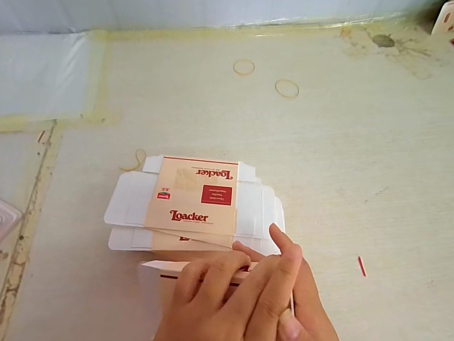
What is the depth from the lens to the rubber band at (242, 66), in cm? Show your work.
Opposite edges: (232, 67), (255, 67)
Real size across the line of sight ≈ 4.7 cm
Size in pixels = 255 - 232 = 23 px
Focal length ≈ 230 px
Depth = focal length · real size / size in pixels = 230 · 4.7 / 23 = 47.0 cm
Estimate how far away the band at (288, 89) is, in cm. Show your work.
Opposite edges: (275, 88), (299, 88)
Real size across the line of sight ≈ 5.0 cm
Size in pixels = 299 - 275 = 24 px
Depth = focal length · real size / size in pixels = 230 · 5.0 / 24 = 47.9 cm
